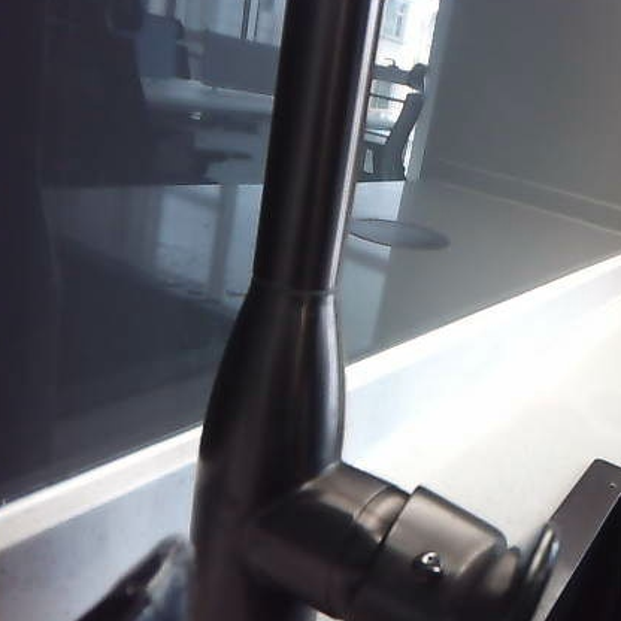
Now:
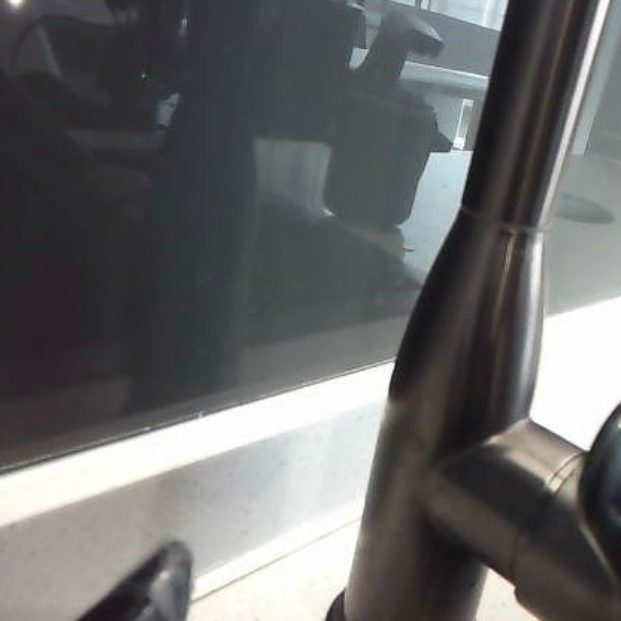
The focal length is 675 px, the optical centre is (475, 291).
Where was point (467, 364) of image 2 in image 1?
[273, 421]
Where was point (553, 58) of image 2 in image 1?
[322, 143]
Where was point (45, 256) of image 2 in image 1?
out of view
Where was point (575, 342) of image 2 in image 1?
[407, 372]
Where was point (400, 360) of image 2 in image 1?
[208, 423]
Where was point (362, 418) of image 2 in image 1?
[183, 480]
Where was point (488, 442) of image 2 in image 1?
[301, 489]
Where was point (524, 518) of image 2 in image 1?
[335, 557]
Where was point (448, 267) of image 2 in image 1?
[246, 333]
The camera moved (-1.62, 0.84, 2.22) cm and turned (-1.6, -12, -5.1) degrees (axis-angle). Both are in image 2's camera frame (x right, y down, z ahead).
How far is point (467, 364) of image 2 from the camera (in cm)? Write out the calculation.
Same point in image 1: (273, 421)
Lens distortion: small
With the camera's turn undone = (273, 421) rotated by (1.6, 12, 5.1) degrees = (411, 385)
Shift in x = 411 − 467 = -56 px
Pixels from centre = 411 − 475 = -64 px
Depth = (focal length × move right − pixels from centre × move ahead) ÷ shift = (675 × (-1.62) − (-64) × 2.22) ÷ (-56) = (-1093.5 − (-142.08)) ÷ (-56) = -951.42 ÷ (-56) = 17.0 cm
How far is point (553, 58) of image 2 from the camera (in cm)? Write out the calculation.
Same point in image 1: (322, 143)
Lens distortion: small
With the camera's turn undone = (322, 143) rotated by (1.6, 12, 5.1) degrees = (479, 120)
Shift in x = 479 − 553 = -74 px
Pixels from centre = 479 − 475 = 4 px
Depth = (focal length × move right − pixels from centre × move ahead) ÷ shift = (675 × (-1.62) − 4 × 2.22) ÷ (-74) = (-1093.5 − 8.88) ÷ (-74) = -1102.38 ÷ (-74) = 14.9 cm
